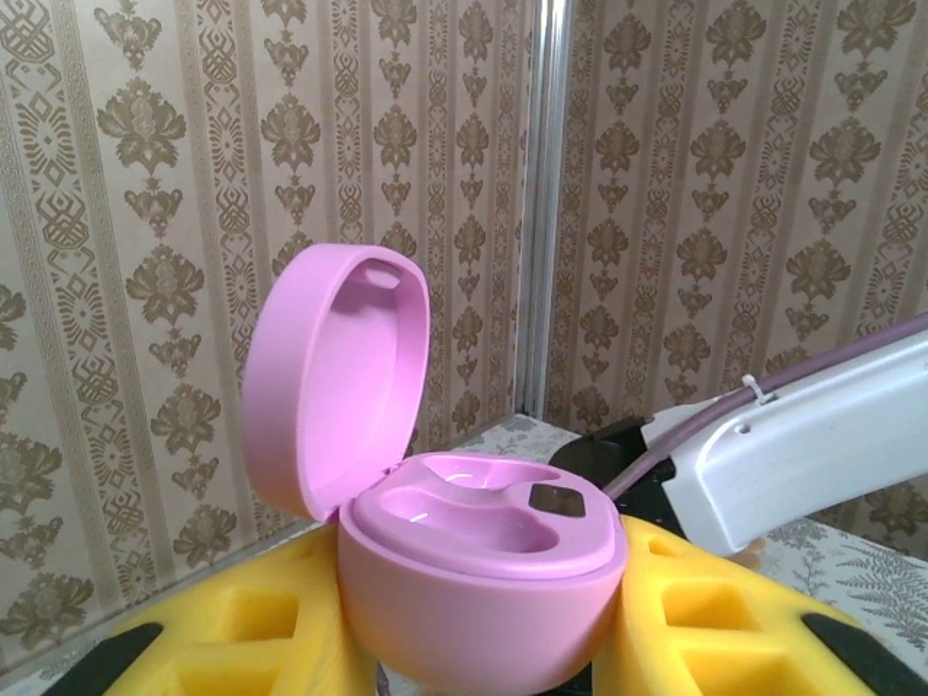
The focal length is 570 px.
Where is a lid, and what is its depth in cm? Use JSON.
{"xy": [337, 363], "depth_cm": 9.5}
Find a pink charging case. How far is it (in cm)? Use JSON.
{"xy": [482, 564], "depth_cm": 6.2}
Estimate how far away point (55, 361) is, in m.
0.462
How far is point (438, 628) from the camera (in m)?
0.063
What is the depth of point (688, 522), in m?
0.248
